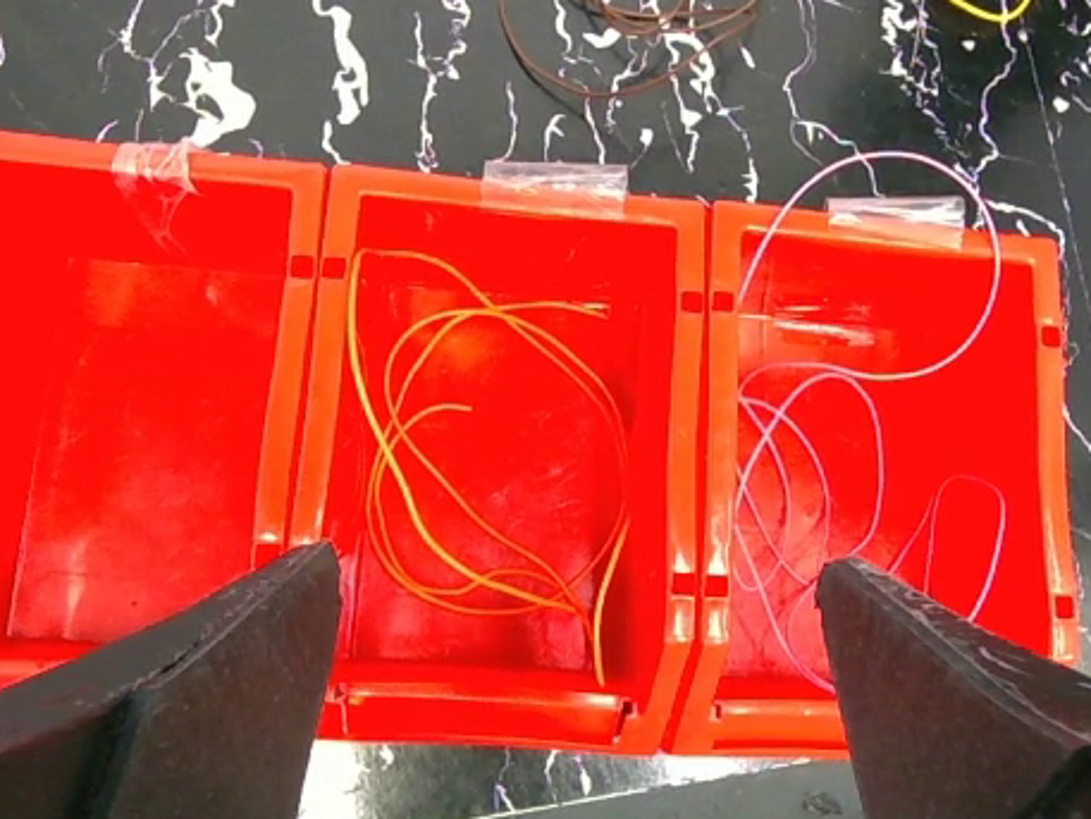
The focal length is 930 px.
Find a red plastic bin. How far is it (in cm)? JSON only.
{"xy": [512, 473], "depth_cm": 35.5}
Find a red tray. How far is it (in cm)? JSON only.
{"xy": [72, 471], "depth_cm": 33.7}
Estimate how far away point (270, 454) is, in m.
0.271
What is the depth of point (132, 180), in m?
0.283
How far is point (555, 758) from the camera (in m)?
0.342
